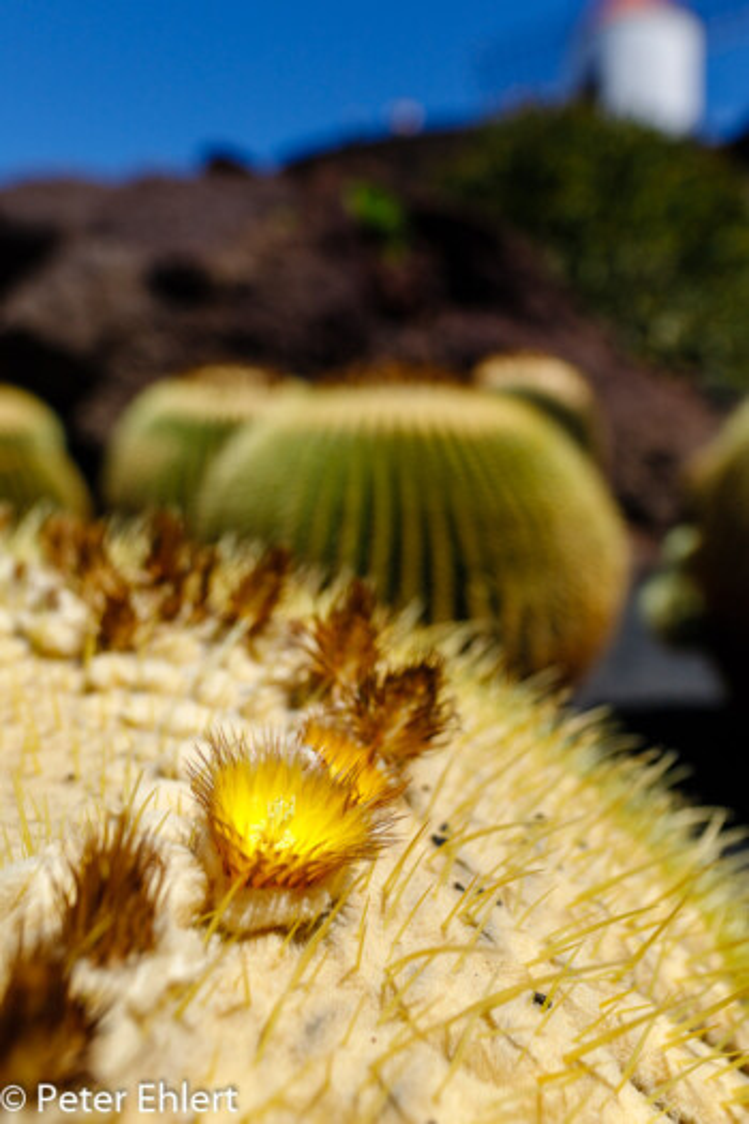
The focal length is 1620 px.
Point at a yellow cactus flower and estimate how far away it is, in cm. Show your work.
Pixel: (279, 829)
Edge pixels: (223, 735), (319, 908)
Apparent size = √((319 − 223)² + (908 − 735)²) = 198 px
True size ≈ 5.0 cm
Depth = focal length × true size / apparent size = 1620 × 5.0 / 198 = 40.9 cm
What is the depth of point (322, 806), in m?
0.410
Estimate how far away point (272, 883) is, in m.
0.404
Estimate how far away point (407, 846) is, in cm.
43.2
